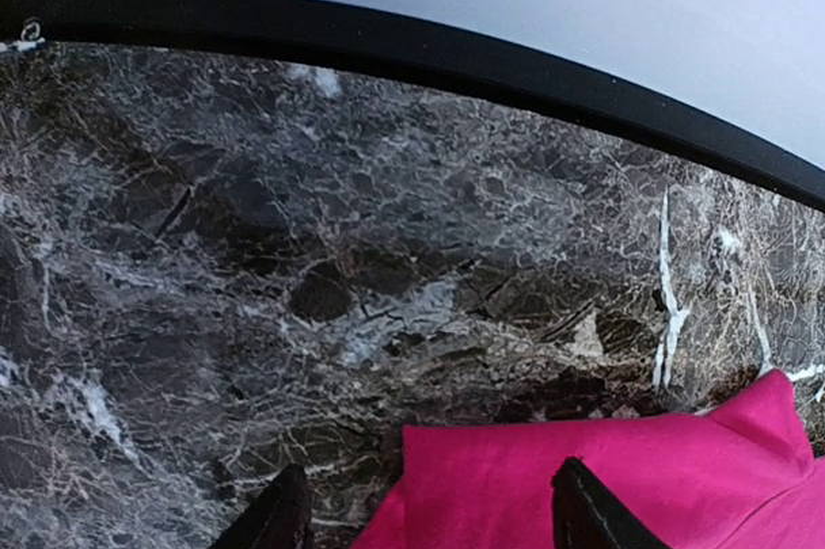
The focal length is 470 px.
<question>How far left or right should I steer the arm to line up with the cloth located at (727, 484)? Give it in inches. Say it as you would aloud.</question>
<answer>right by four inches</answer>
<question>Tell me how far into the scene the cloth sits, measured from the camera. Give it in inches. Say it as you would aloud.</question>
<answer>five inches</answer>
